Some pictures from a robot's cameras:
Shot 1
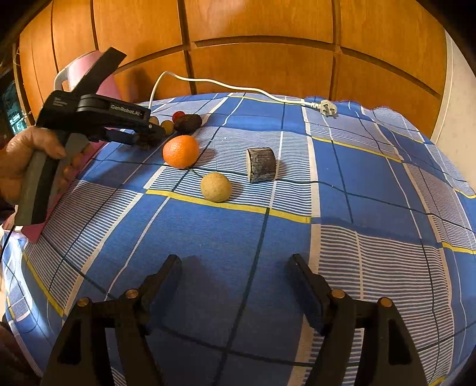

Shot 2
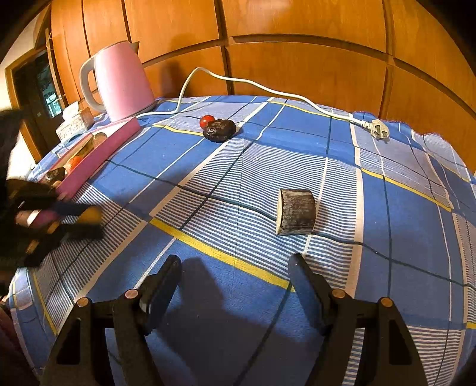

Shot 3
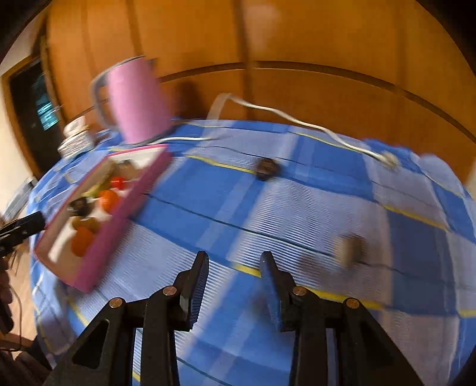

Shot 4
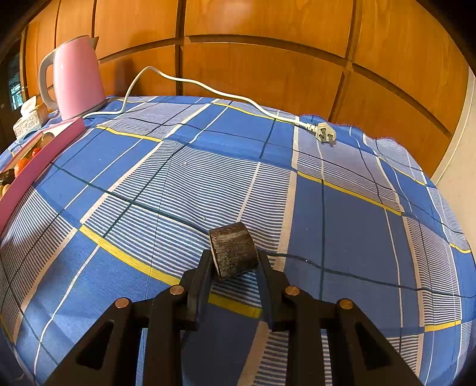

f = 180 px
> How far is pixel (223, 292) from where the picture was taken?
106 millimeters
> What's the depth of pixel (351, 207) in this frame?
170 millimeters
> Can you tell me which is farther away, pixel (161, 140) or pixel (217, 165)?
Pixel (161, 140)
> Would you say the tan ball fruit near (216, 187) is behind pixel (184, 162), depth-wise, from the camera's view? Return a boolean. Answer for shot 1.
False
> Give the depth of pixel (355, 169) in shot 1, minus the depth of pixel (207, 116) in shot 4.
-93 millimeters
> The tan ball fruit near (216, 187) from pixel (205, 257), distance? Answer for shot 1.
59 millimeters
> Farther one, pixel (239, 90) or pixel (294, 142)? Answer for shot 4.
Pixel (239, 90)
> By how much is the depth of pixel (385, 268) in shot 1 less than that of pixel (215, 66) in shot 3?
281 millimeters
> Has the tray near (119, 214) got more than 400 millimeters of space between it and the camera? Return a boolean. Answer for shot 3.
False
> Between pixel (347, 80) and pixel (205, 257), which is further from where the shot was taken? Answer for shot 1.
Pixel (347, 80)
